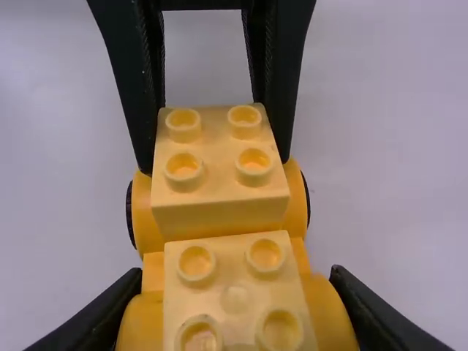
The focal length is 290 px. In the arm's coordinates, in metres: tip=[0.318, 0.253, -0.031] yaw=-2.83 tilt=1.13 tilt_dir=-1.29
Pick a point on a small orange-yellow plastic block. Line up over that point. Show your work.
Small orange-yellow plastic block: at (235, 295)
Spot straight below the gripper: (236, 283)
Gap right in the picture: about -0.001 m
Gap up in the picture: about -0.014 m
Picture right, in the arm's axes = (cos(yaw), sin(yaw)) = (cos(-2.83), sin(-2.83)) = (-0.952, -0.307)
Picture up, in the arm's axes = (-sin(yaw), cos(yaw)) = (0.307, -0.952)
Move = gap right * picture right + gap up * picture up = -0.001 * (-0.952, -0.307) + (-0.014) * (0.307, -0.952) = (-0.003, 0.014) m
New position = tip + move = (0.318, 0.253) + (-0.003, 0.014) = (0.315, 0.267) m
Distance to move = sqrt((-0.003)^2 + 0.014^2) = 0.014 m
Lined up to begin with (within 0.02 m)? 0.014 < 0.02, so yes
